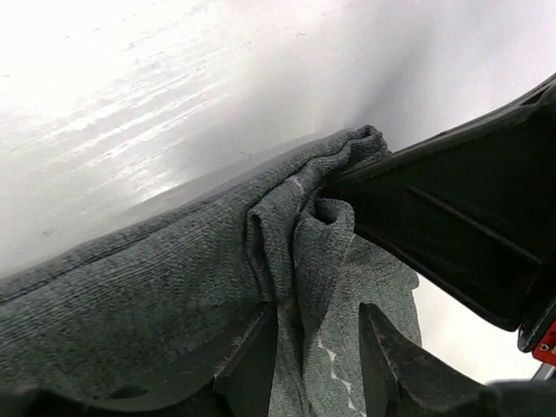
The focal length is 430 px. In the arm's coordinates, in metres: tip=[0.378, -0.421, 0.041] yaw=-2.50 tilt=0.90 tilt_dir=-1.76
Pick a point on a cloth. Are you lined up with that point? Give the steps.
Cloth: pixel (82, 324)
Where the gripper would land, going straight down: (307, 304)
Error right in the image: about -0.068 m
Error up in the image: about 0.011 m, ignoring height (the point only appears below the landing spot because of the viewpoint)
Image right, in the arm's axes = (cos(yaw), sin(yaw)) = (cos(-2.50), sin(-2.50)) = (-0.801, -0.598)
Image up, in the arm's axes = (-sin(yaw), cos(yaw)) = (0.598, -0.801)
Move = error right * image right + error up * image up = -0.068 * (-0.801, -0.598) + 0.011 * (0.598, -0.801) = (0.061, 0.032) m
Target = tip + move = (0.378, -0.421) + (0.061, 0.032) = (0.439, -0.389) m
Distance to move = sqrt(0.061^2 + 0.032^2) = 0.069 m
Lined up (within 0.02 m)? 0.069 >= 0.02, so no
